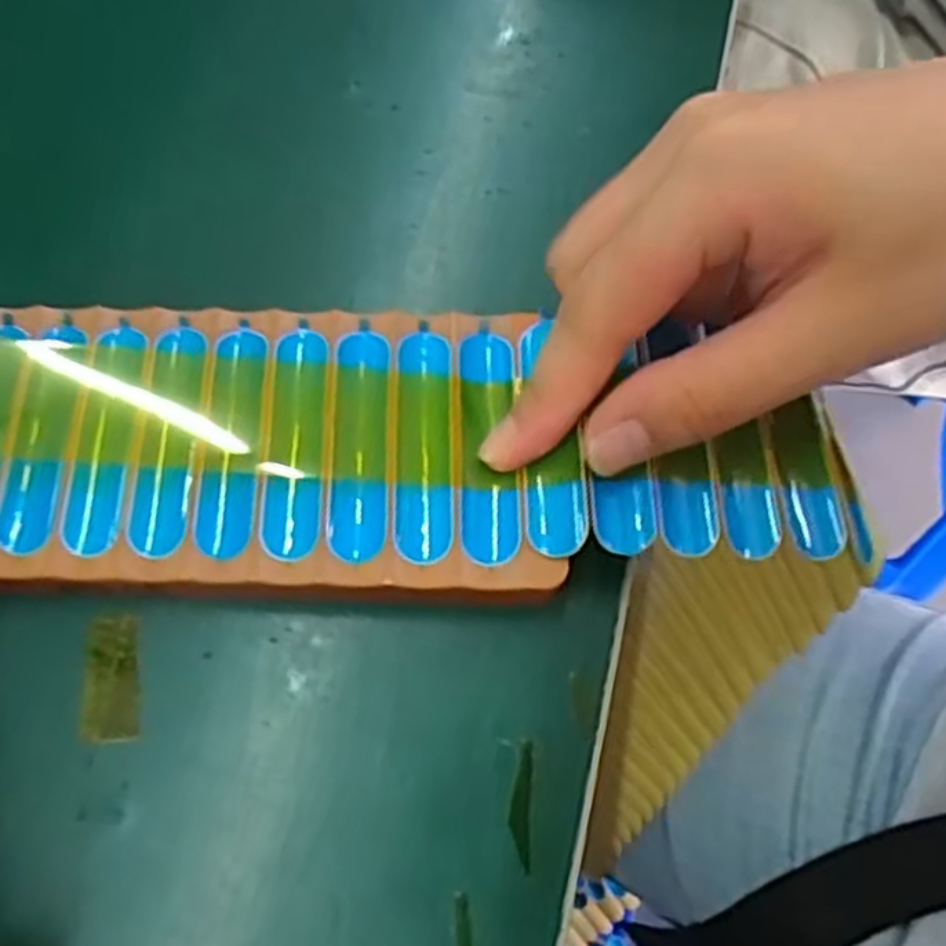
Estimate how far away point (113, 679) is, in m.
0.22
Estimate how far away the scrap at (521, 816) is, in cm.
20.5
